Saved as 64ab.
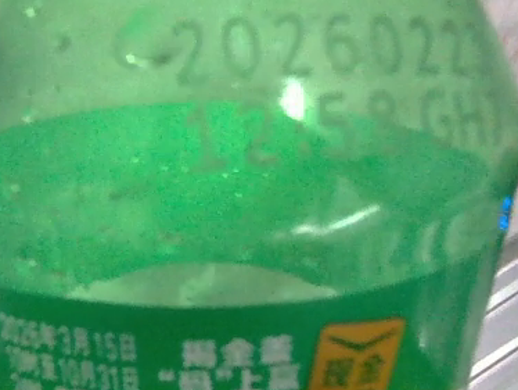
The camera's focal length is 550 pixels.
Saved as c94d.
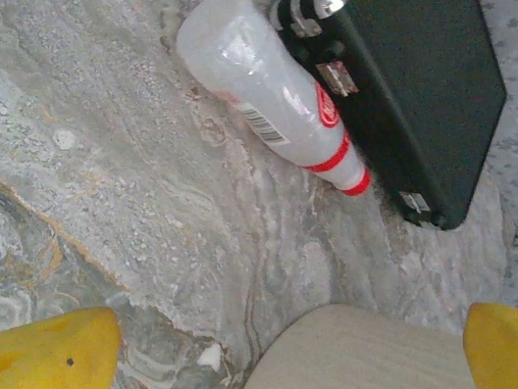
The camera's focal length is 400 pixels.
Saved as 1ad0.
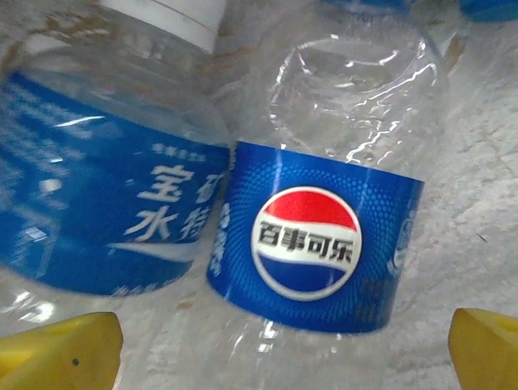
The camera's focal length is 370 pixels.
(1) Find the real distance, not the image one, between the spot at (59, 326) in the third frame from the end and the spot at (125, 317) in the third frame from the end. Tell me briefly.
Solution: Roughly 0.4 centimeters in a straight line.
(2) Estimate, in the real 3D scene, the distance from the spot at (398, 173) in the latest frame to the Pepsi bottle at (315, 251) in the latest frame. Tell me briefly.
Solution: They're about 2.7 centimeters apart.
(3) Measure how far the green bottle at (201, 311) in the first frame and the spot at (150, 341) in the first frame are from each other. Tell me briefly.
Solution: Roughly 0.3 centimeters in a straight line.
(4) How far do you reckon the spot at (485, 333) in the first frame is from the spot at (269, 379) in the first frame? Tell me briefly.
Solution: Looks like 25.3 centimeters.
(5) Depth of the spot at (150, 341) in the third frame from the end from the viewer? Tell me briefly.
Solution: Approximately 3.0 centimeters.
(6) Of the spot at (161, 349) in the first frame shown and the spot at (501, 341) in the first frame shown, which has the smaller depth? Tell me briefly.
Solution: The spot at (161, 349) in the first frame shown is nearer.
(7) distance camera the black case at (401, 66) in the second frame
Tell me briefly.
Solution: About 30.3 centimeters.
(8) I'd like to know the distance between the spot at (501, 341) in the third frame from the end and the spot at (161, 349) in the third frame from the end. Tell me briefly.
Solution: Looks like 26.8 centimeters.
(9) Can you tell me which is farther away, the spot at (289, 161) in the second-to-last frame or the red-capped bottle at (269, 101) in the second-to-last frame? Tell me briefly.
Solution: The spot at (289, 161) in the second-to-last frame sits farther back.
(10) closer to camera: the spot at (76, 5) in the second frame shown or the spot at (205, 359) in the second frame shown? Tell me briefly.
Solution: It looks like the spot at (76, 5) in the second frame shown is nearer.
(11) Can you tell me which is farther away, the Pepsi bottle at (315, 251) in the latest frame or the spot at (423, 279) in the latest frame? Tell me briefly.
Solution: The spot at (423, 279) in the latest frame lies farther out.
